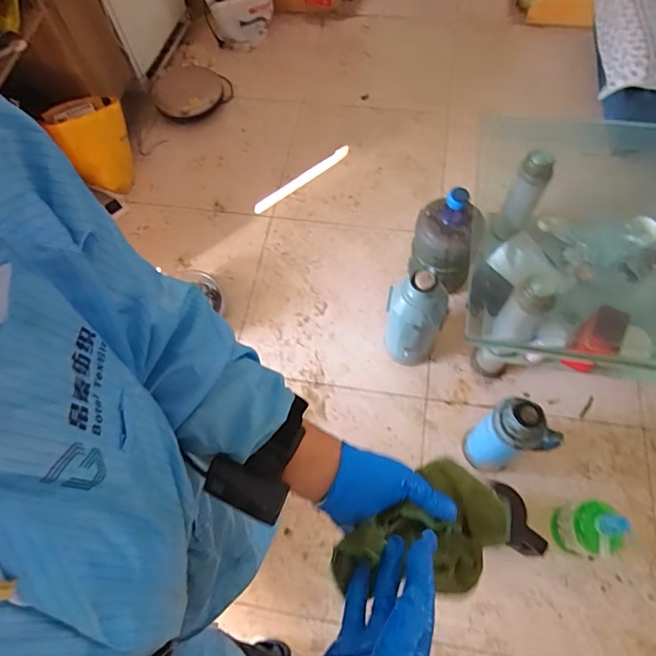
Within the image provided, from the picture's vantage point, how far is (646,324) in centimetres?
125.5

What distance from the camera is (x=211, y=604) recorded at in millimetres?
463

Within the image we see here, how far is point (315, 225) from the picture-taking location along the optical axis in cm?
177.8

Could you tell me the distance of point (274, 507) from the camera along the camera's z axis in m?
0.38

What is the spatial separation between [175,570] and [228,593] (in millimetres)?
244

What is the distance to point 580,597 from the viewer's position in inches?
47.11

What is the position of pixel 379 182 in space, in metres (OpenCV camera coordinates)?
(0.206, -0.577, 1.854)

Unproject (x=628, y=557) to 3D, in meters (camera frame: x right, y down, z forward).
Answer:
(0.785, 0.599, 1.224)

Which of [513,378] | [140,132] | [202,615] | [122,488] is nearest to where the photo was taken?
[122,488]

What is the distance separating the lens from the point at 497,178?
1826 millimetres

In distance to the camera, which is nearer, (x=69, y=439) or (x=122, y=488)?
(x=69, y=439)

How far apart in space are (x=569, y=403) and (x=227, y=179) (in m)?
1.51

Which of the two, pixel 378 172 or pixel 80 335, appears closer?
pixel 80 335

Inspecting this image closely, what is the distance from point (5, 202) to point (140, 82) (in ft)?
7.59

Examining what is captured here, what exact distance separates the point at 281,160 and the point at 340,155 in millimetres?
267

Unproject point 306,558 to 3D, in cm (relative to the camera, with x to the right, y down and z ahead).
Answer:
(-5.9, 61.9, 125.3)

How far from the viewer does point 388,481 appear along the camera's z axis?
1.453 ft

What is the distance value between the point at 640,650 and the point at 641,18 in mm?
2141

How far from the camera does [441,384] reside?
145.9cm

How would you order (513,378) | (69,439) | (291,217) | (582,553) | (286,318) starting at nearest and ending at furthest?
(69,439) → (582,553) → (513,378) → (286,318) → (291,217)

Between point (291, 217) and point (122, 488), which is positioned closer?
point (122, 488)

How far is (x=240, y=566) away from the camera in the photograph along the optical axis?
534 millimetres

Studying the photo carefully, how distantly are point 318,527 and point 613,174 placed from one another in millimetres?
1392
